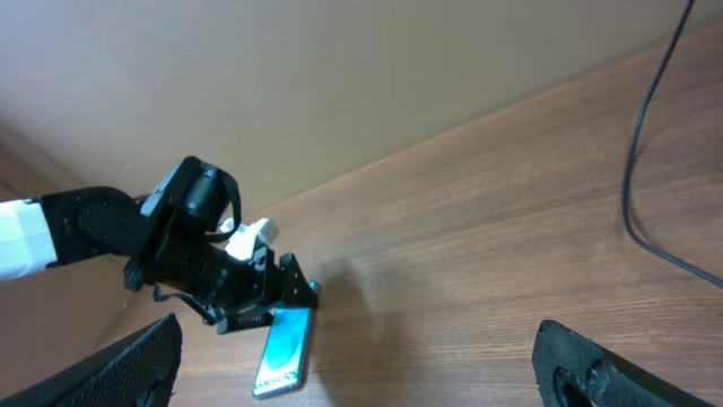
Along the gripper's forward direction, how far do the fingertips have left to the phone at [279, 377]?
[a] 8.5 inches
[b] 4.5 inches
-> a
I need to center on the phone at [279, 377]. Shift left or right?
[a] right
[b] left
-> b
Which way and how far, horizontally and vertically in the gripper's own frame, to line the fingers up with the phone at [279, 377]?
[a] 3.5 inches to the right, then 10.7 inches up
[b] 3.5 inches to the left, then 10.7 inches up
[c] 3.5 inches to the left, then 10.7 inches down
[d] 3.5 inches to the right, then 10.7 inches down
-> c
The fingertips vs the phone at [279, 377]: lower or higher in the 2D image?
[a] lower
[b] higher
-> b
